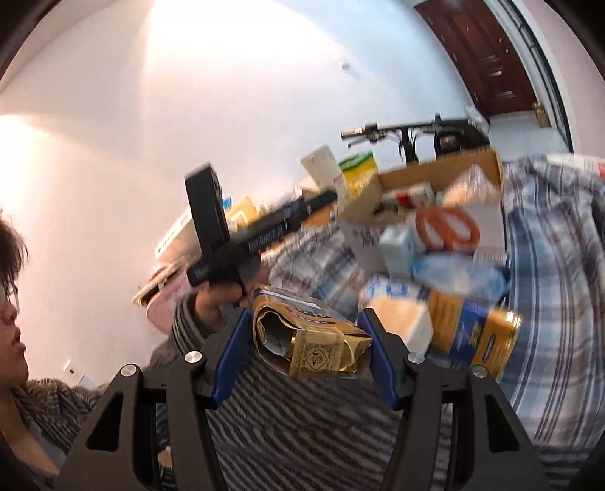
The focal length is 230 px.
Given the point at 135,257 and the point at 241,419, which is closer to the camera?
the point at 241,419

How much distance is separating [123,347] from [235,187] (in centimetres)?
80.2

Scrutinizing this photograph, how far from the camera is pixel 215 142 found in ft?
2.633

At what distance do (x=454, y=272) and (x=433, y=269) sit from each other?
0.060 ft

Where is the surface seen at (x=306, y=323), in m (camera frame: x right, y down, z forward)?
(0.002, 0.030, 0.095)

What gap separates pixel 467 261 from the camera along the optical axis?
0.143 metres

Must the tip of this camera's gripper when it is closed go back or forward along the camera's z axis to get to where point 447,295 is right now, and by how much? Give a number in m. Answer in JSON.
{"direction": "forward", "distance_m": 0.026}

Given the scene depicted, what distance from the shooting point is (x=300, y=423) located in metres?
0.161

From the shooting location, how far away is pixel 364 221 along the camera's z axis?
0.264m

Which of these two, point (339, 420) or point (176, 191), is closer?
point (339, 420)

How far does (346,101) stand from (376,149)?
13.32 inches

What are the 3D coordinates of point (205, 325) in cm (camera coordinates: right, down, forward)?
(-11.6, 8.8, 25.5)

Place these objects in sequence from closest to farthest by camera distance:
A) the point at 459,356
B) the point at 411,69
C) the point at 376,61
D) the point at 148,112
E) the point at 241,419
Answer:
the point at 459,356 → the point at 241,419 → the point at 148,112 → the point at 376,61 → the point at 411,69

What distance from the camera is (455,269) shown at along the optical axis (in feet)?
0.488

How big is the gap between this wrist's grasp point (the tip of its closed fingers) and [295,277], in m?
0.275

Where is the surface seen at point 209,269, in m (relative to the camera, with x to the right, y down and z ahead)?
(-0.090, 0.017, 0.213)

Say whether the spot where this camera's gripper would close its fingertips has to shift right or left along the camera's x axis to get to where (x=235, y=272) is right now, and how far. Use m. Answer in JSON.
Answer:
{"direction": "left", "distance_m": 0.073}

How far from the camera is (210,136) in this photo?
0.787 metres

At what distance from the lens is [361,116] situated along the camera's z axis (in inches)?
45.55

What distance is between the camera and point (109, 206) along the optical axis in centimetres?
62.4

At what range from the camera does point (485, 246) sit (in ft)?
0.533

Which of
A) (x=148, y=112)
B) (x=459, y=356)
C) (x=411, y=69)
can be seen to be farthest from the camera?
(x=411, y=69)

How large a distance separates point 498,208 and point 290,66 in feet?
4.034

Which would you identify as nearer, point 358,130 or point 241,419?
point 241,419

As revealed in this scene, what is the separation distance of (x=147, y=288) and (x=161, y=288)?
4.8cm

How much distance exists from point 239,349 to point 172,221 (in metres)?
0.817

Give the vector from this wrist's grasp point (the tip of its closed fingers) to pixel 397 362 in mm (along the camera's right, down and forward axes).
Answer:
(34, 4, -56)
